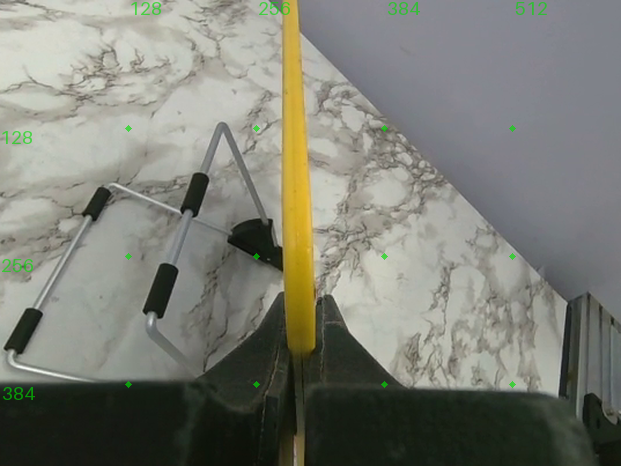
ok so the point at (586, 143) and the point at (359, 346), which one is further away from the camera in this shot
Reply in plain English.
Probably the point at (586, 143).

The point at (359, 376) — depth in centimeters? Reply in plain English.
Looks like 7.8 centimetres.

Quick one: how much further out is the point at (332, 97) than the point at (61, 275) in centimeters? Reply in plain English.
My estimate is 32.4 centimetres.

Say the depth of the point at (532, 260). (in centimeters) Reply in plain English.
Maybe 74.2 centimetres.

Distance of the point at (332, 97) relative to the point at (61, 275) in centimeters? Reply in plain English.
That's roughly 43.7 centimetres.

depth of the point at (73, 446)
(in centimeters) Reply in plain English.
3.0 centimetres, roughly.

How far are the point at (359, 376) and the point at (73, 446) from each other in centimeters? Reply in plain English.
Just about 5.5 centimetres.

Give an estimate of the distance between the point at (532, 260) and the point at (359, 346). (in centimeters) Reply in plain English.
approx 74.1 centimetres

